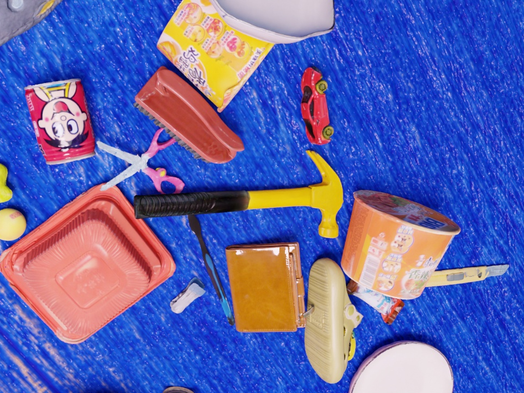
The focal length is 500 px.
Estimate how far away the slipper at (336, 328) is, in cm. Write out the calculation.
Edge pixels: (338, 264), (323, 380)
Actual span across the line of sight ≈ 17.4 cm
Span in the image = √((338 − 323)² + (380 − 264)²) = 117 px
Depth = focal length × actual span / span in the image = 500 × 17.4 / 117 = 74.4 cm
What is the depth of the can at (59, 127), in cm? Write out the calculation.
Edge pixels: (52, 81), (71, 161)
Actual span across the line of sight ≈ 9.9 cm
Span in the image = √((71 − 52)² + (161 − 81)²) = 82 px
Depth = focal length × actual span / span in the image = 500 × 9.9 / 82 = 60.4 cm
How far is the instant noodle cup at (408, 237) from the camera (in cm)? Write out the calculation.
Edge pixels: (353, 192), (459, 232)
Actual span across the line of sight ≈ 16.2 cm
Span in the image = √((459 − 353)² + (232 − 192)²) = 113 px
Depth = focal length × actual span / span in the image = 500 × 16.2 / 113 = 71.7 cm
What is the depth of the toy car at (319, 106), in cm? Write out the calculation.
Edge pixels: (309, 66), (321, 145)
Actual span across the line of sight ≈ 10.9 cm
Span in the image = √((321 − 309)² + (145 − 66)²) = 80 px
Depth = focal length × actual span / span in the image = 500 × 10.9 / 80 = 68.1 cm
